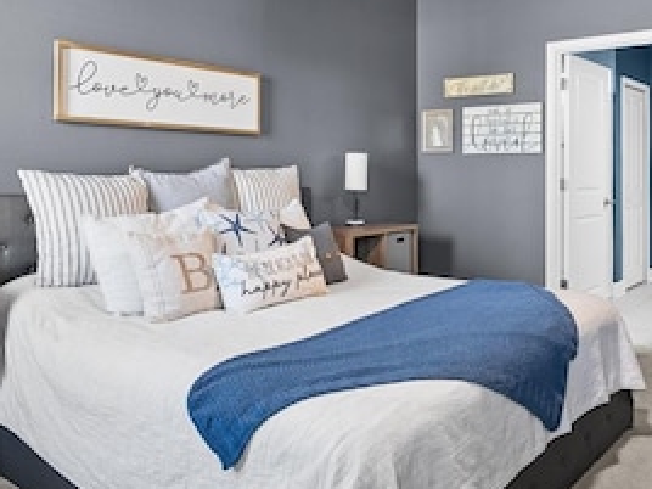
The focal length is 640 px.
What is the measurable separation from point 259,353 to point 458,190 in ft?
11.6

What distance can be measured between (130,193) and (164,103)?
709mm

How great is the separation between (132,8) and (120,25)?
0.12 meters

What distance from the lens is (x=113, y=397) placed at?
1.98 meters

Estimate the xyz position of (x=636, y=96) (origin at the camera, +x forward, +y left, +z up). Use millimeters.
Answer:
(6293, -3270, 1567)

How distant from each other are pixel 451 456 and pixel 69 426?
4.05 ft

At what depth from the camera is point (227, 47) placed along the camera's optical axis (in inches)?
150

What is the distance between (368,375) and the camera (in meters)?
1.76

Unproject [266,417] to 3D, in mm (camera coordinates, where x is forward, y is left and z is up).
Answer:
(1575, 126, -385)

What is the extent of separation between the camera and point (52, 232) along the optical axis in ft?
9.32

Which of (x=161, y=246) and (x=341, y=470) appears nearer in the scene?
(x=341, y=470)

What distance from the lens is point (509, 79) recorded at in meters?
4.74

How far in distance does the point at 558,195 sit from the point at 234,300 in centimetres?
304

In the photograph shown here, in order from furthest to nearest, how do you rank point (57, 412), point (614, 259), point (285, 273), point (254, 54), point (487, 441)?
point (614, 259)
point (254, 54)
point (285, 273)
point (57, 412)
point (487, 441)

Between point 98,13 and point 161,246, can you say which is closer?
point 161,246

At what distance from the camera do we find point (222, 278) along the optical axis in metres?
2.55

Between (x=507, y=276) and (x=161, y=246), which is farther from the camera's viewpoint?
(x=507, y=276)

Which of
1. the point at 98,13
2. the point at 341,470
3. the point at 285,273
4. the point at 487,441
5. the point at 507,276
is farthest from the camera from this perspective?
the point at 507,276

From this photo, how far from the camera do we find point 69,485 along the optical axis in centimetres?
235

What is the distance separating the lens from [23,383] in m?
2.46

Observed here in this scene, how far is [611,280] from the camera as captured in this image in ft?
18.8

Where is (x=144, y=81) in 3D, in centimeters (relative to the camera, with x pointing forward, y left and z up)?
(344, 94, 89)

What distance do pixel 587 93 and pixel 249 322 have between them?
3871 millimetres
